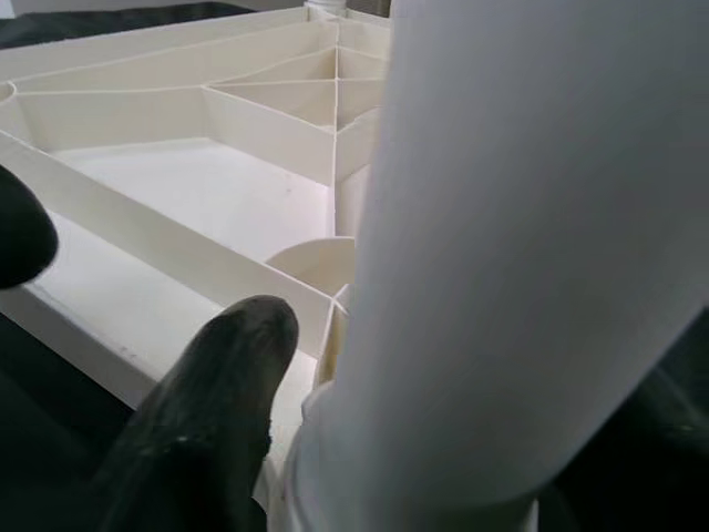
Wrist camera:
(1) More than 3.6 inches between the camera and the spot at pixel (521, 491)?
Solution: no
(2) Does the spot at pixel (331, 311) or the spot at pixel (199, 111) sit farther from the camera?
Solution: the spot at pixel (199, 111)
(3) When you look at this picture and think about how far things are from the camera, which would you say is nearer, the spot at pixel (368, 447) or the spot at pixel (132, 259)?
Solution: the spot at pixel (368, 447)
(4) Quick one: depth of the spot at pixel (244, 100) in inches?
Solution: 10 inches
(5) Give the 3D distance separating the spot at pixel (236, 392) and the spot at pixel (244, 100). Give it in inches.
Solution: 9 inches
